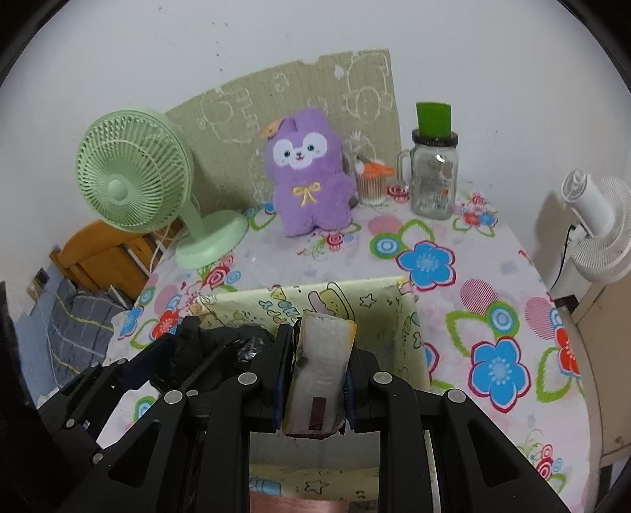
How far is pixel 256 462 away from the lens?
0.574 feet

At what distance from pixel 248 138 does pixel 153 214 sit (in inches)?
9.57

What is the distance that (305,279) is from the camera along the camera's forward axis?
33.7 cm

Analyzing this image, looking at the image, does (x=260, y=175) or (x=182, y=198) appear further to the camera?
(x=260, y=175)

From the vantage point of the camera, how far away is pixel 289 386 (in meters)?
0.086

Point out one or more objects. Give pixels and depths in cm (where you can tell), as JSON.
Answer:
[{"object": "cotton-swab container", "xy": [370, 185], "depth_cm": 39.6}, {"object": "black bag", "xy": [220, 343]}, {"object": "floral tablecloth", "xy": [453, 283], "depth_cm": 27.1}, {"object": "white soft packet", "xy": [321, 370], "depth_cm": 8.7}]

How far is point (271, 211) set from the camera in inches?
19.40

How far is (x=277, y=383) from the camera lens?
77 millimetres

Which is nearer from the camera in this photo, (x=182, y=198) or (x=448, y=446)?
(x=448, y=446)

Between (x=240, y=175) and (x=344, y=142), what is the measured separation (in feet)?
0.753

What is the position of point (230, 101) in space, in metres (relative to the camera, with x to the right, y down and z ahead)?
(-0.159, -0.322, 0.362)

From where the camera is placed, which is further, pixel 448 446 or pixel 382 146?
pixel 382 146

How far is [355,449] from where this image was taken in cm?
17.1

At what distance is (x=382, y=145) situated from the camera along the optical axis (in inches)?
16.30

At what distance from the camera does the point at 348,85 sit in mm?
336

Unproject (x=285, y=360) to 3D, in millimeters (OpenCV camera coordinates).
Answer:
(-11, 36, 92)

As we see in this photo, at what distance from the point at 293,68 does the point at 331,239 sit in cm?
32.0

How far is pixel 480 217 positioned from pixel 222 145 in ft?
1.686
